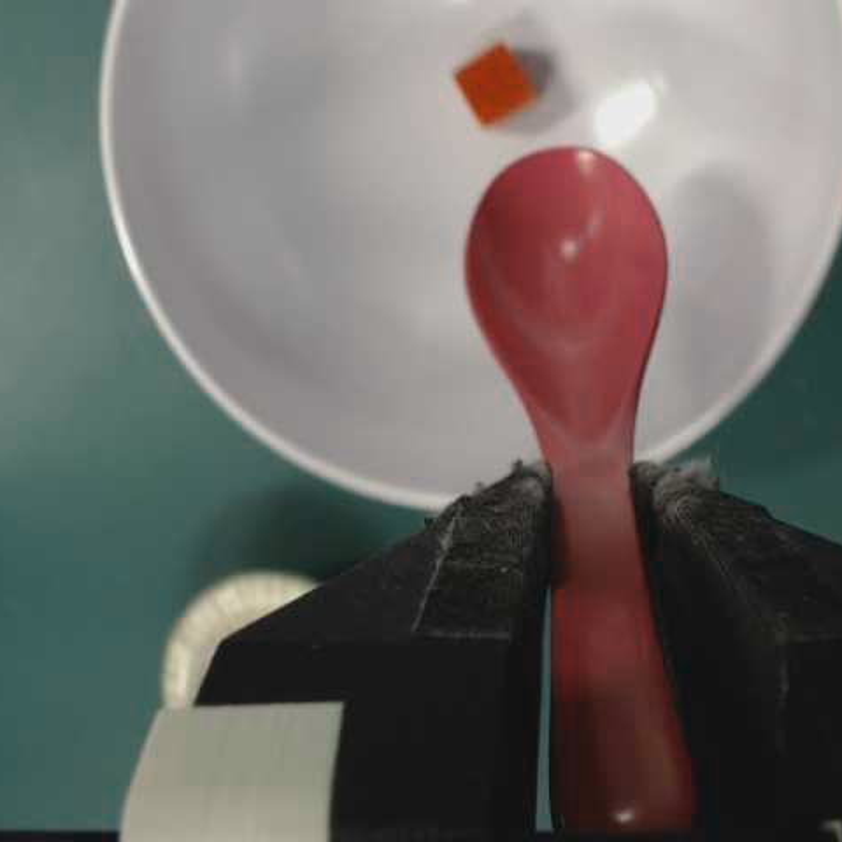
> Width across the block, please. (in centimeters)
approx. 1.4 cm
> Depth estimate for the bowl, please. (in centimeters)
approx. 25.7 cm
